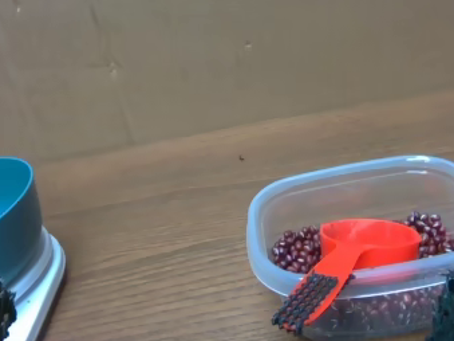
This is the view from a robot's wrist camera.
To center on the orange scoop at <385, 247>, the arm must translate right.
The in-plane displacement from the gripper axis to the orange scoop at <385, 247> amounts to 9.4 cm right and 9.7 cm down.
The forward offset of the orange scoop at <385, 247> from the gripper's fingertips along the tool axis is 14.1 cm.
